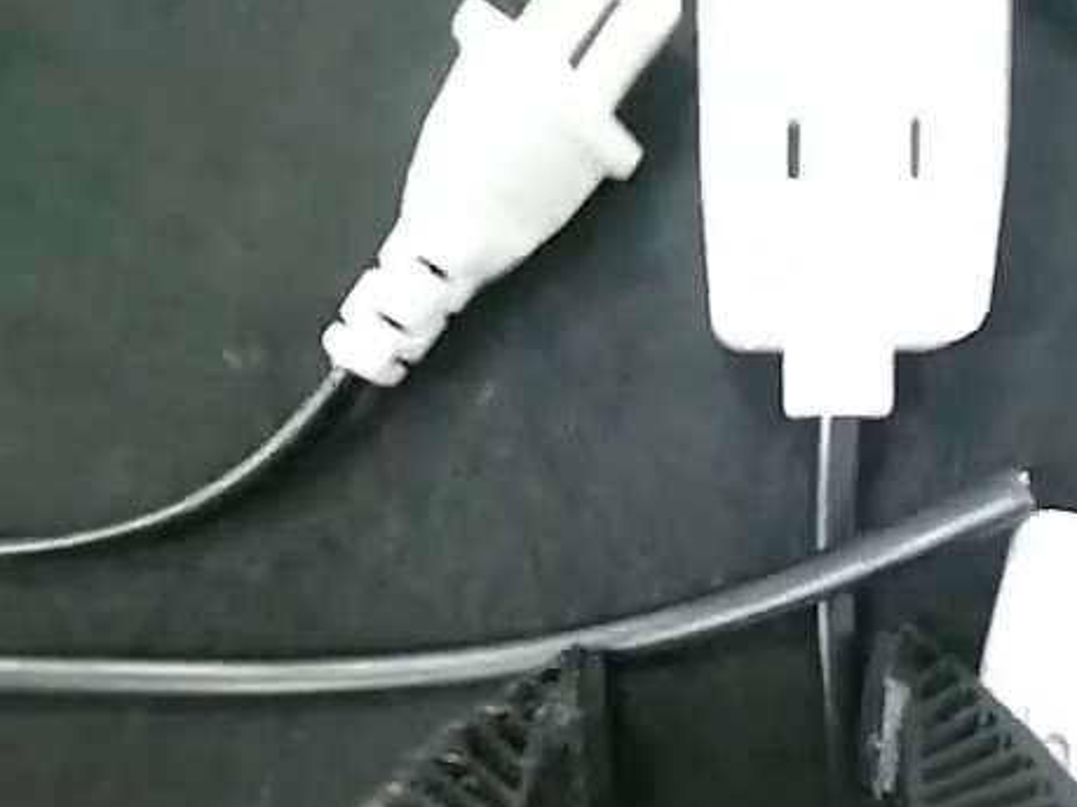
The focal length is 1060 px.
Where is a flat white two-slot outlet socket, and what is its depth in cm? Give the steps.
Location: (852, 172)
Edges: (702, 206), (1000, 206)
Apparent span = 1000 - 702 = 298 px
True span ≈ 3.0 cm
Depth = focal length * true span / apparent span = 1060 * 3.0 / 298 = 10.7 cm
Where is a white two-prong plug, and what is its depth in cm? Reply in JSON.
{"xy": [515, 156], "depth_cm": 10.9}
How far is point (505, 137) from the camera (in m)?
0.108
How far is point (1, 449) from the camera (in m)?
0.124
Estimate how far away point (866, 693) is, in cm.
12.3
